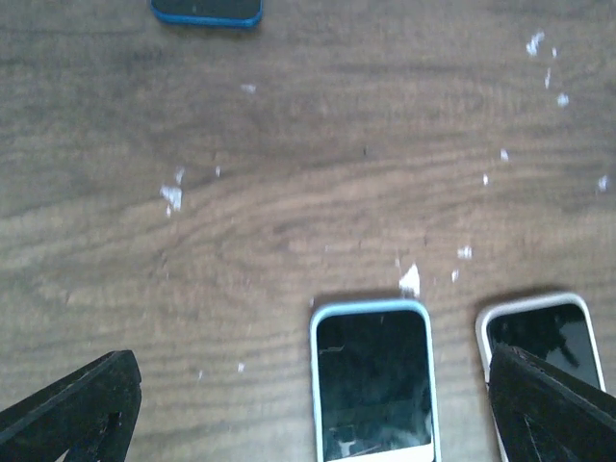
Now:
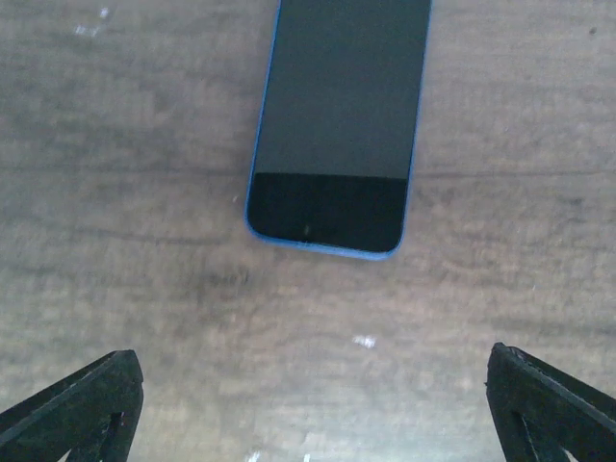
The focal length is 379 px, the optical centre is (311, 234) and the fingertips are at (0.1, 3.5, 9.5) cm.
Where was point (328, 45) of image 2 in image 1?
out of view
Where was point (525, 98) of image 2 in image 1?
out of view
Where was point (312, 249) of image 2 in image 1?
[200, 22]
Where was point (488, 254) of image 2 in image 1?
[328, 24]
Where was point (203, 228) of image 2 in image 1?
[125, 23]
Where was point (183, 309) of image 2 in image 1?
[117, 78]
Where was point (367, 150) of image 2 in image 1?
out of view
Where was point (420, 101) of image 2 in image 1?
out of view
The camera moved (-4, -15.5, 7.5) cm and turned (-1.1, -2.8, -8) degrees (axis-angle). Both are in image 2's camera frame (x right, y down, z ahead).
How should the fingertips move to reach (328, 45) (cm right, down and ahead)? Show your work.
In image 1: out of view, so can't triangulate
Estimated depth: about 17.1 cm
Right of the camera = (x - centre x) * depth / focal length = (328 - 311) * 17.1 / 379 = 0.8 cm
Down from the camera = (y - centre y) * depth / focal length = (45 - 234) * 17.1 / 379 = -8.5 cm
From the fingertips = (right, down, depth) - fingertips = (0.8, -8.5, 17.1) - (0.1, 3.5, 9.5) = (0.7, -12.0, 7.6) cm
Between the fingers? no
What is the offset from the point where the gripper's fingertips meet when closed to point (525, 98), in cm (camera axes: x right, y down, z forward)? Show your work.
In image 1: out of view, so can't triangulate
Estimated depth: about 18.3 cm
Right of the camera = (x - centre x) * depth / focal length = (525 - 311) * 18.3 / 379 = 10.3 cm
Down from the camera = (y - centre y) * depth / focal length = (98 - 234) * 18.3 / 379 = -6.6 cm
From the fingertips = (right, down, depth) - fingertips = (10.3, -6.6, 18.3) - (0.1, 3.5, 9.5) = (10.2, -10.1, 8.8) cm
Between the fingers? no
